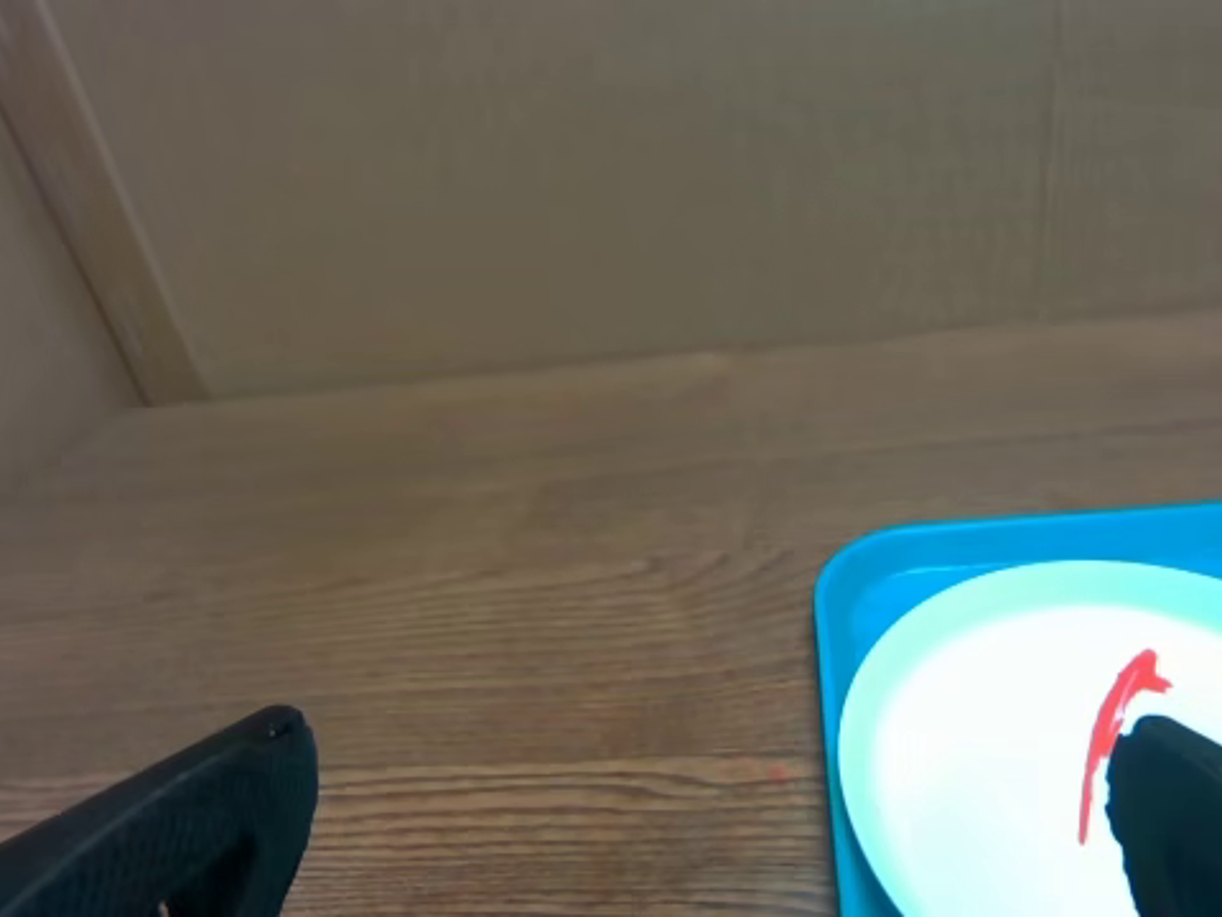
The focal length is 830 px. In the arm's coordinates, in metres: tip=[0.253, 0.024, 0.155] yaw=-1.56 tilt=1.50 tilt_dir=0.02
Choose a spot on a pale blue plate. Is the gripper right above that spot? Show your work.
Pale blue plate: at (1017, 739)
Spot straight below the gripper: below the picture
Error right in the picture ~ 0.086 m
Error up in the picture ~ 0.130 m
Picture right, in the arm's axes = (cos(yaw), sin(yaw)) = (cos(-1.56), sin(-1.56)) = (0.011, -1.000)
Picture up, in the arm's axes = (-sin(yaw), cos(yaw)) = (1.000, 0.011)
Move = error right * picture right + error up * picture up = 0.086 * (0.011, -1.000) + 0.130 * (1.000, 0.011) = (0.131, -0.085) m
New position = tip + move = (0.253, 0.024) + (0.131, -0.085) = (0.384, -0.061) m
Distance to move = sqrt(0.131**2 + (-0.085)**2) = 0.156 m
Lined up (within 0.02 m)? 0.156 >= 0.02, so no
